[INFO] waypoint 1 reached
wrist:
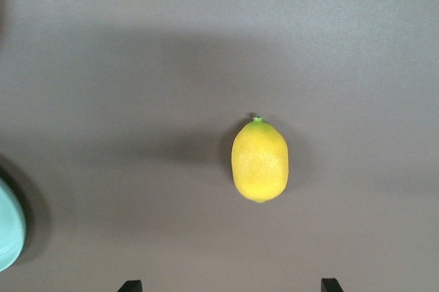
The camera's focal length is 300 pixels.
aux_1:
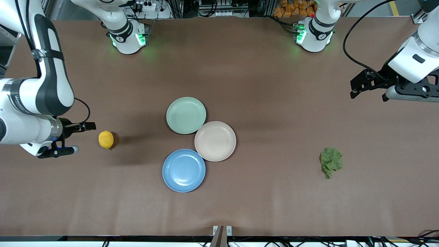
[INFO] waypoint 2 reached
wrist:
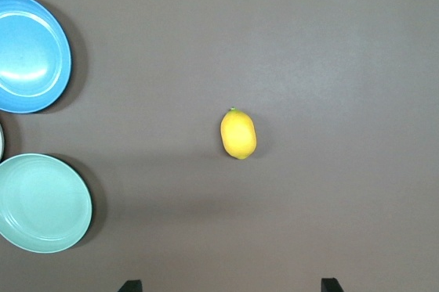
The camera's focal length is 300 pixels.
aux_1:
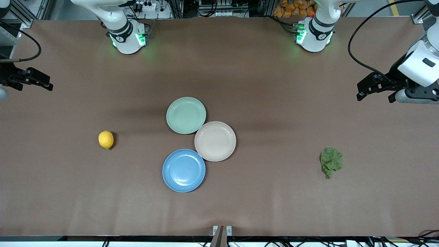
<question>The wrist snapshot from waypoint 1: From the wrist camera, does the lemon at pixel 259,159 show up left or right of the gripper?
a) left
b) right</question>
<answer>b)</answer>
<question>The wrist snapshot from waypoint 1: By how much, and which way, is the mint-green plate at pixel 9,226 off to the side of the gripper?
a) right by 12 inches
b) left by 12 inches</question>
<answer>b)</answer>
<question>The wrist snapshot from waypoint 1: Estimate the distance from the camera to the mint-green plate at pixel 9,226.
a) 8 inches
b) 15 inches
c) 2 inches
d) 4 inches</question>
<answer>b)</answer>
